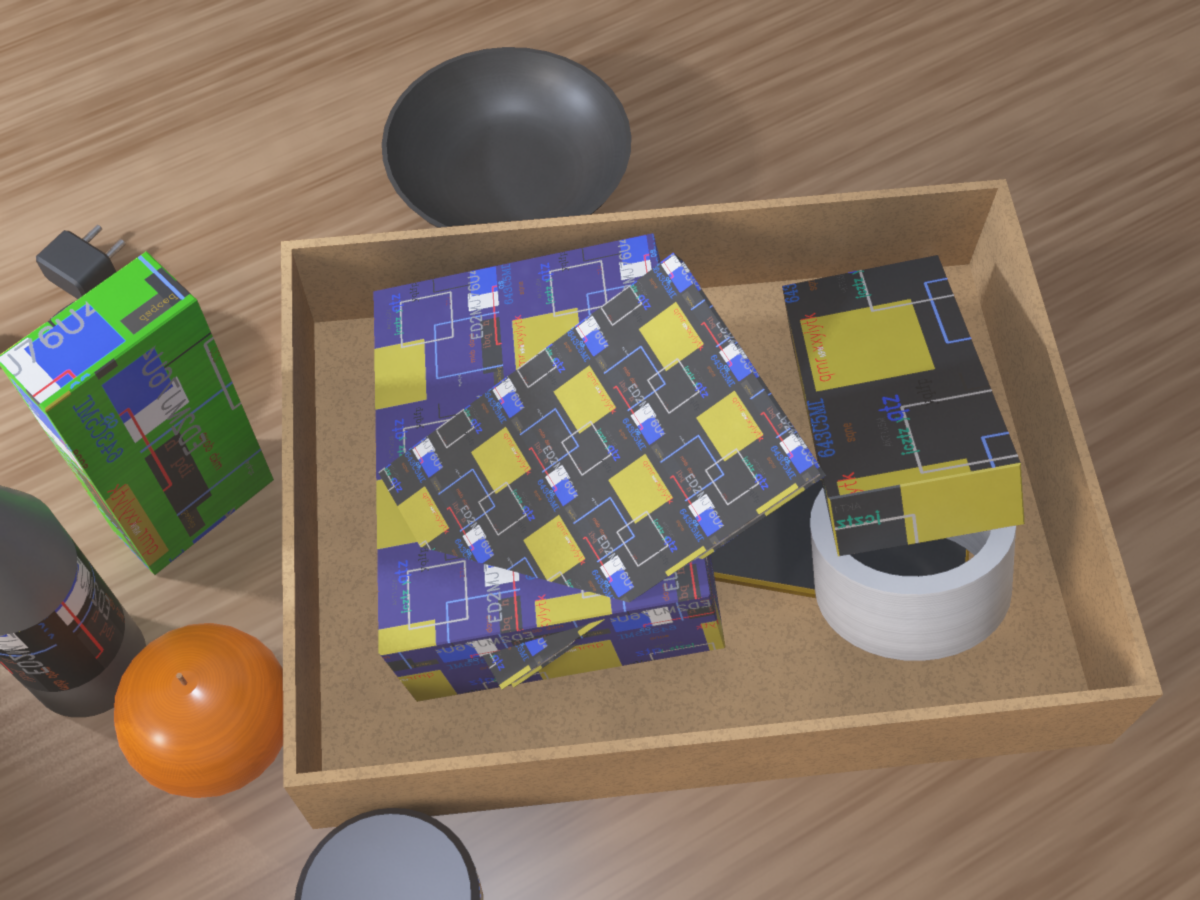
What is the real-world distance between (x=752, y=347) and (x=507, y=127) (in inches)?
8.63

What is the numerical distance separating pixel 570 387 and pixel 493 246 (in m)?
0.156

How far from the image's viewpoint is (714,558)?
0.767 meters

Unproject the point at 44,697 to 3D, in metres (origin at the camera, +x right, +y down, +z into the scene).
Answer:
(-0.272, 0.121, 0.712)

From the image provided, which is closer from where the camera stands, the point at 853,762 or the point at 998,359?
the point at 853,762

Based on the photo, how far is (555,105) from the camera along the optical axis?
0.914m

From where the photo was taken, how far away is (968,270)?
2.841 feet

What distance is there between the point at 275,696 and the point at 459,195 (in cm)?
34.7

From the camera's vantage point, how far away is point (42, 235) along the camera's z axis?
881mm

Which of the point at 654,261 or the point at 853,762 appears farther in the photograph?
the point at 654,261

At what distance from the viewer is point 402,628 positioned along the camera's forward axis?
675mm

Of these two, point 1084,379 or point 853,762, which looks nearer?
point 853,762

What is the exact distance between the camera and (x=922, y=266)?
2.637 ft

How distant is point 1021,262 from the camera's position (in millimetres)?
781

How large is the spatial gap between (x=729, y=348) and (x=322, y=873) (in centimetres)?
30.3

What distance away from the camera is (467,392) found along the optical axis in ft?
2.430

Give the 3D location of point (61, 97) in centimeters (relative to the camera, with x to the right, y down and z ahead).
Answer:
(-34.5, -22.6, 93.3)
